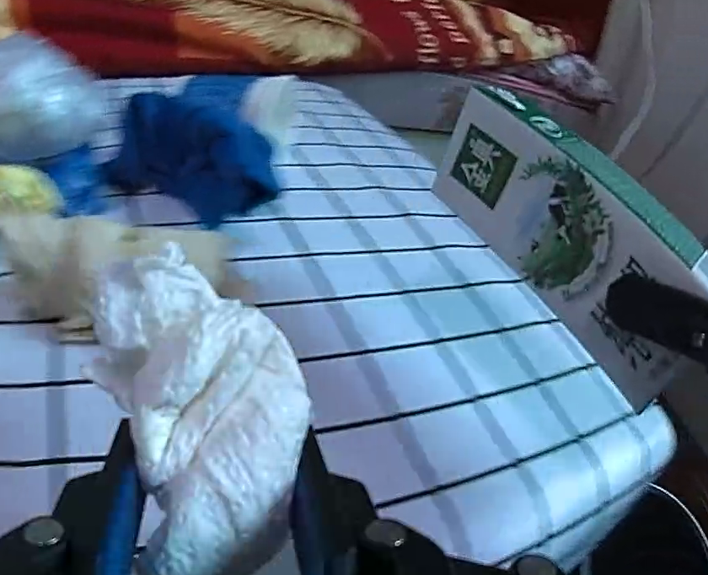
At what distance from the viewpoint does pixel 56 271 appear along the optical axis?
7.37 inches

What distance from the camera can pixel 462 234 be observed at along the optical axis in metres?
0.36

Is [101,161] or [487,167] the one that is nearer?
[487,167]

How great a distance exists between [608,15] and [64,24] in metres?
1.03

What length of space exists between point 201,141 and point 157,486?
0.755 feet

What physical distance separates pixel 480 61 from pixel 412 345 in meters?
0.66

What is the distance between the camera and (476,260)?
339mm

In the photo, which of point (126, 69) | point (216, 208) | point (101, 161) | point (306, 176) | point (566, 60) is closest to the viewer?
point (216, 208)

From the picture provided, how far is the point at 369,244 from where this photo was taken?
0.32 metres

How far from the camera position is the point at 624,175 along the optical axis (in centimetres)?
17.9

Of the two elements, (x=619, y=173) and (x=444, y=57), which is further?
(x=444, y=57)

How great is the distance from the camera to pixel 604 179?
0.17 m

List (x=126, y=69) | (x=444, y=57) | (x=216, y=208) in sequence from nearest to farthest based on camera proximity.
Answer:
(x=216, y=208) < (x=126, y=69) < (x=444, y=57)

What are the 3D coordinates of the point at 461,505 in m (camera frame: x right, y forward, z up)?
(0.046, 0.188, -0.083)

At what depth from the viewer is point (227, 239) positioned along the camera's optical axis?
0.939 feet

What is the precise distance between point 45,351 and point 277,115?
0.759 feet

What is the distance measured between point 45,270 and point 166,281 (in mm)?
112

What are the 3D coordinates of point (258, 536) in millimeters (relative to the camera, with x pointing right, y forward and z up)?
(-17, 94, -50)

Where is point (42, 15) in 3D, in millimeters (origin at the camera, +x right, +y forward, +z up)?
(-315, 427, 306)

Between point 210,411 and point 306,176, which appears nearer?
point 210,411

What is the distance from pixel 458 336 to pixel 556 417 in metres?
0.07

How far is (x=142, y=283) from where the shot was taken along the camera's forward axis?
0.357 ft

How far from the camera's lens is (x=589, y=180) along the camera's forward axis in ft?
0.55
